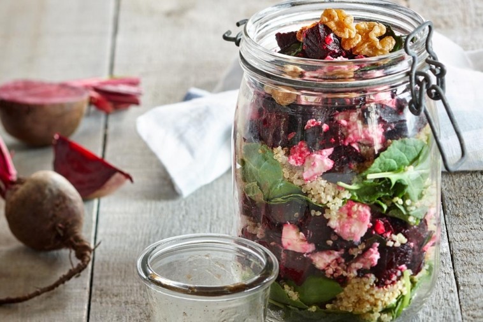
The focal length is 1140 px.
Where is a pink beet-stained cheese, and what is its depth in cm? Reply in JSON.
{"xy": [352, 221], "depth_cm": 55.6}
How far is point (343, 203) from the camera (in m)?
0.56
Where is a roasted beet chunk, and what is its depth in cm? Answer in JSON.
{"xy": [270, 123], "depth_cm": 57.4}
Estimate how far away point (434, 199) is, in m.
0.59
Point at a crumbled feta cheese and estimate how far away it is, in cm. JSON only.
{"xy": [360, 130], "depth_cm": 55.5}
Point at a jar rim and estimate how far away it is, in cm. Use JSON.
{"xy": [218, 244], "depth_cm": 59.9}
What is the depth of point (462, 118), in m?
0.71
